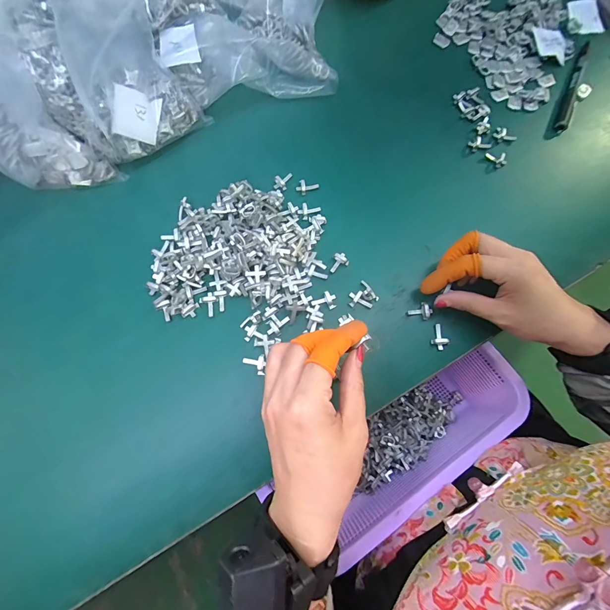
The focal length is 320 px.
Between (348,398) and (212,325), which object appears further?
(212,325)

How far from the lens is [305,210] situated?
336mm

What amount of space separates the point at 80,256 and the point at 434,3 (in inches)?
21.40

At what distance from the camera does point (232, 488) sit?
0.903ft

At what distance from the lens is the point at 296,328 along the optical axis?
31.0cm

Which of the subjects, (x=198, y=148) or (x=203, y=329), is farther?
(x=198, y=148)

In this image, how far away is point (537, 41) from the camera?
39.8cm

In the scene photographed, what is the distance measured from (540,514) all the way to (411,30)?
543mm

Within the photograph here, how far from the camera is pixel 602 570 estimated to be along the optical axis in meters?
0.165

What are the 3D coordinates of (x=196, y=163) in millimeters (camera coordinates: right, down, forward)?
(-123, -159, 358)

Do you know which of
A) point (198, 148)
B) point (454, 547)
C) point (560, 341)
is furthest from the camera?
point (198, 148)

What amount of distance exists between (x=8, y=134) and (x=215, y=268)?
261 millimetres

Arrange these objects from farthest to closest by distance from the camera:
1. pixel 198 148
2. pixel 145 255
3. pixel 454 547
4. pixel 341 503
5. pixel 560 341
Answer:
pixel 198 148
pixel 145 255
pixel 560 341
pixel 454 547
pixel 341 503

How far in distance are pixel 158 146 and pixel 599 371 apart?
48.2cm

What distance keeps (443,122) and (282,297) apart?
0.306 metres

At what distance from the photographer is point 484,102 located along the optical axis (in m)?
0.382

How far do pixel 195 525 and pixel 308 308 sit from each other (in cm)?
21.0

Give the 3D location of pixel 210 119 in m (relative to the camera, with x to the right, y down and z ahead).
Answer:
(-0.110, -0.216, 0.371)

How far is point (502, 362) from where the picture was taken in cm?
36.8

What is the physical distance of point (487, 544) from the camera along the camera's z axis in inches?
8.08

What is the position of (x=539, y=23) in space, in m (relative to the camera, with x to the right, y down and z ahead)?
(0.304, -0.364, 0.411)

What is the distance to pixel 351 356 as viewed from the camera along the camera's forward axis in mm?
236

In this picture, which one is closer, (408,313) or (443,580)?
(443,580)
